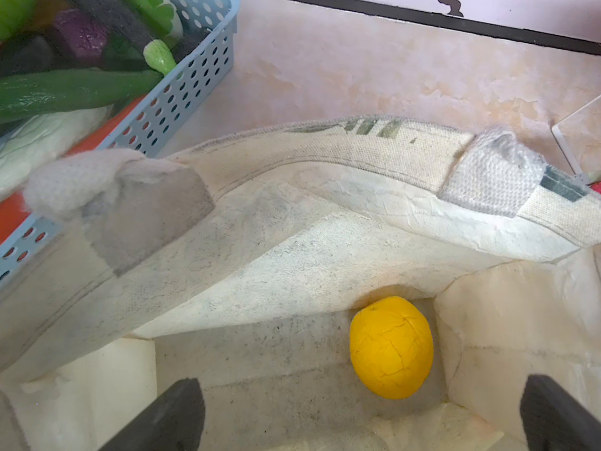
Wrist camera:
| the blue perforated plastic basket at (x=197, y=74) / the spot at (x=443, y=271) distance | 27 cm |
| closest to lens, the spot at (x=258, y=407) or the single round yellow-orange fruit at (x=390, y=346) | the single round yellow-orange fruit at (x=390, y=346) |
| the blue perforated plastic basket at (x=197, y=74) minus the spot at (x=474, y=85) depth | -8 cm |
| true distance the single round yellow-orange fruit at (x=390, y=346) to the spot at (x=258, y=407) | 13 cm |
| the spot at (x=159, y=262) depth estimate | 15 cm |
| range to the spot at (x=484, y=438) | 27 cm |
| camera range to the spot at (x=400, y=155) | 15 cm |
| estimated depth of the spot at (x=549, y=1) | 43 cm |
